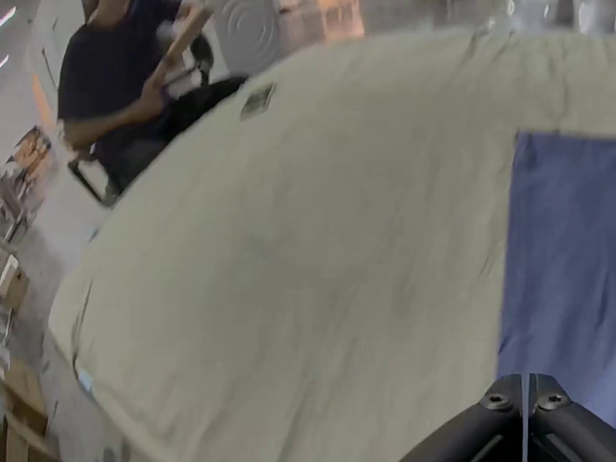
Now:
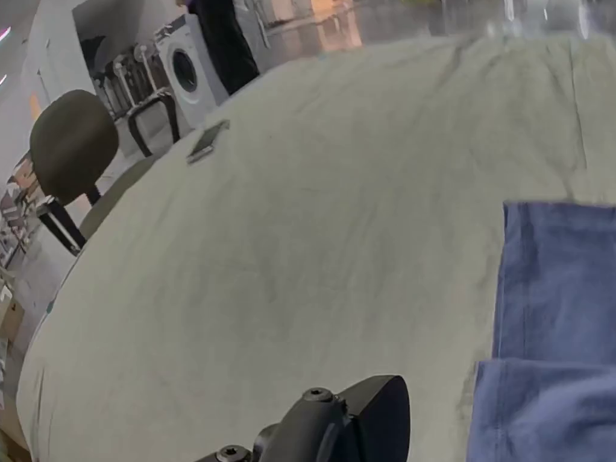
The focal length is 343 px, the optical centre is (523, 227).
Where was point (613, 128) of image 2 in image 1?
[592, 96]
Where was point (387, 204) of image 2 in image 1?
[433, 134]
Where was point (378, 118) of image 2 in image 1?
[416, 85]
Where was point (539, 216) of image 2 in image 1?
[537, 139]
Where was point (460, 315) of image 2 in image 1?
[488, 188]
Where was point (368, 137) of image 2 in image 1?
[411, 97]
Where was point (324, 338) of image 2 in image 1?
[395, 203]
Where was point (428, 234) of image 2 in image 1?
[464, 150]
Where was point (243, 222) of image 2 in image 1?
[316, 148]
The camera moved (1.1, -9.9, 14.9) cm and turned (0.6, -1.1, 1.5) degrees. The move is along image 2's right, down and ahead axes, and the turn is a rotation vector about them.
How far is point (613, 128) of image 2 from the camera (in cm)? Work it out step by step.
In image 1: (592, 96)
Lens distortion: too large to triangulate
Depth by eye: about 40.8 cm
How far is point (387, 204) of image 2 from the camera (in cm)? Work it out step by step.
In image 1: (433, 134)
Lens distortion: too large to triangulate
Depth by eye: about 31.5 cm
